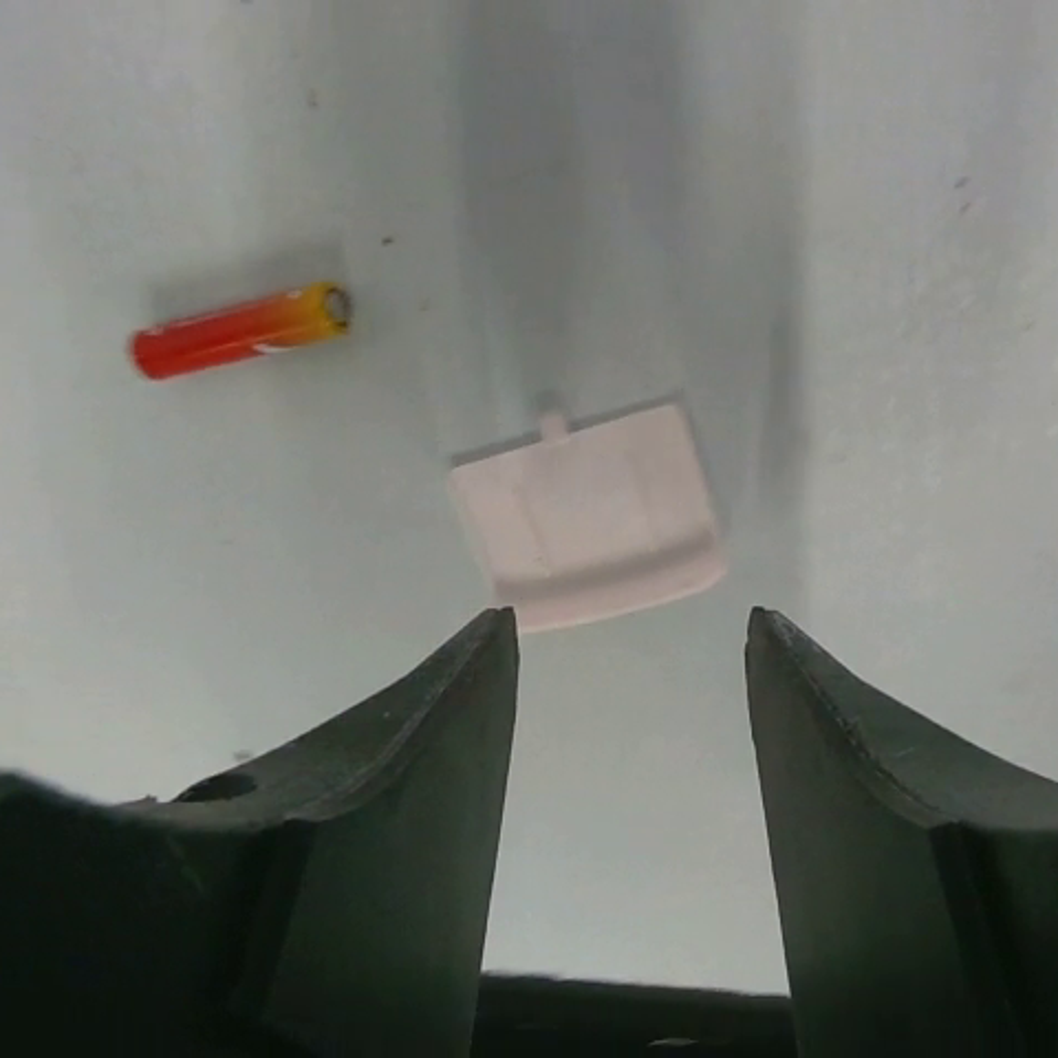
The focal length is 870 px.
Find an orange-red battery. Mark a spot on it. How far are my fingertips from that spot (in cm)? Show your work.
Where the fingertips would meet: at (631, 632), depth: about 14.9 cm
Orange-red battery: at (311, 314), depth: about 15.6 cm
Ahead = object depth - fingertip depth = 15.6 - 14.9 = 0.7 cm
Right of the fingertips: about -5.8 cm
Down from the fingertips: about -5.7 cm
Straight-line distance = sqrt(ahead^2 + right^2 + down^2) = sqrt(0.7^2 + (-5.8)^2 + (-5.7)^2) = 8.2 cm
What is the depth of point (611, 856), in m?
0.20
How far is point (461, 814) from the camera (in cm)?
10.3
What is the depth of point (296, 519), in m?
0.18
